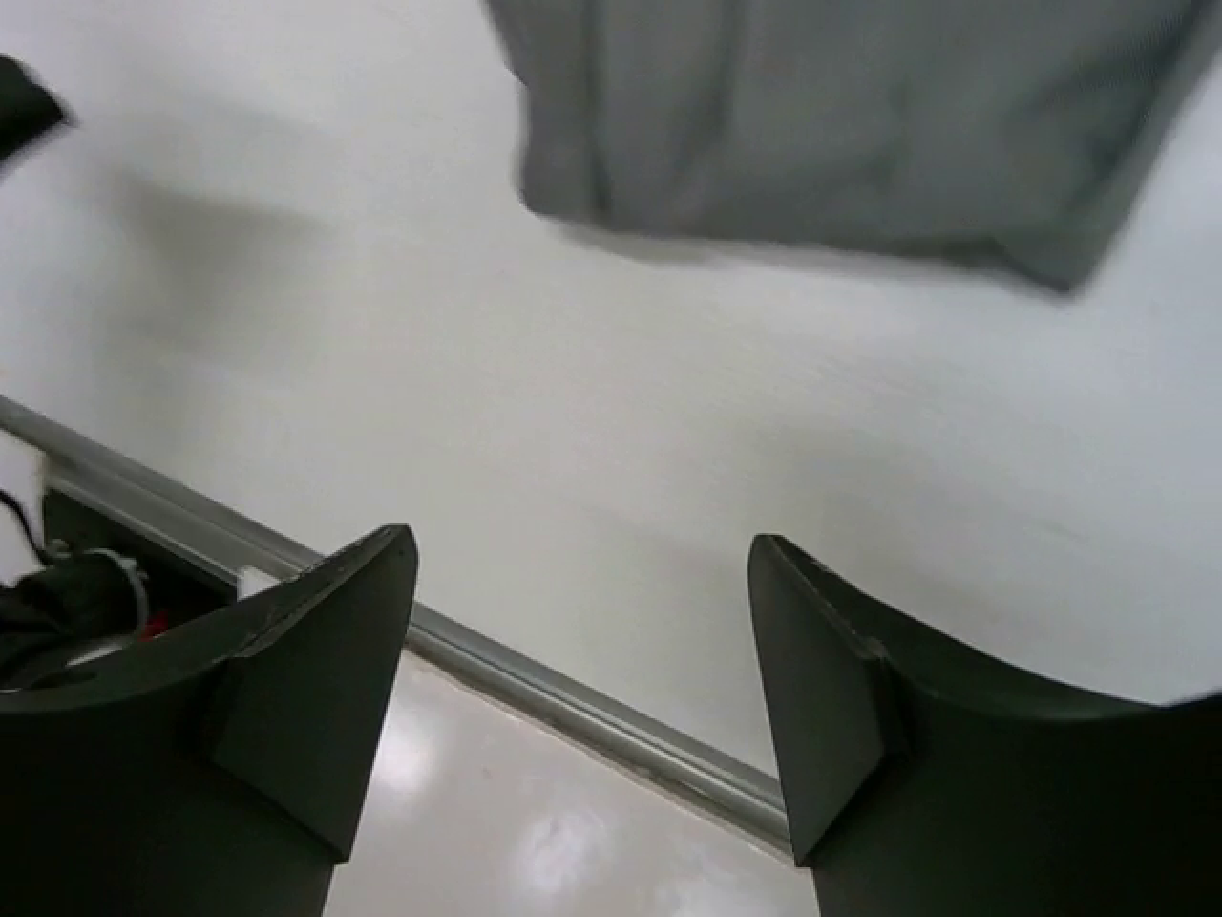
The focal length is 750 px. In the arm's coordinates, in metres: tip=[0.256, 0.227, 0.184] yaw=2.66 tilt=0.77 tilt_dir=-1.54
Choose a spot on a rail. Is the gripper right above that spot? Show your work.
Rail: at (573, 698)
Spot straight below the gripper: (785, 421)
Gap right in the picture ≈ -0.100 m
Gap up in the picture ≈ -0.152 m
Picture right, in the arm's axes = (cos(yaw), sin(yaw)) = (cos(2.66), sin(2.66)) = (-0.886, 0.463)
Picture up, in the arm's axes = (-sin(yaw), cos(yaw)) = (-0.463, -0.886)
Move = gap right * picture right + gap up * picture up = -0.100 * (-0.886, 0.463) + (-0.152) * (-0.463, -0.886) = (0.159, 0.088) m
Target = tip + move = (0.256, 0.227) + (0.159, 0.088) = (0.415, 0.315) m
Distance to move = sqrt(0.159^2 + 0.088^2) = 0.182 m
Lined up (within 0.02 m)? 0.182 >= 0.02, so no
